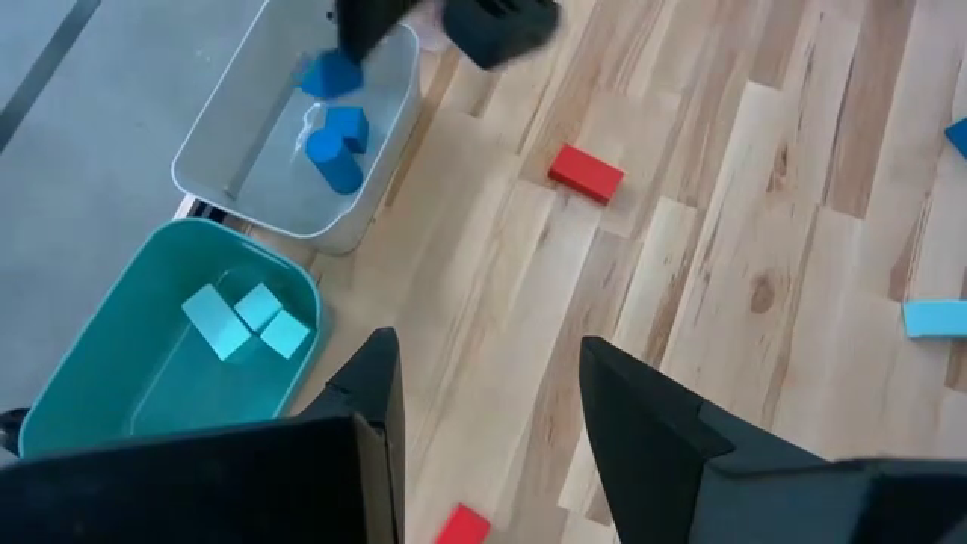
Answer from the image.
How broad is the red bar block at pixel 579,171? Answer: 3.3 centimeters
How much length does the red bar block at pixel 579,171 have? Answer: 5.9 centimeters
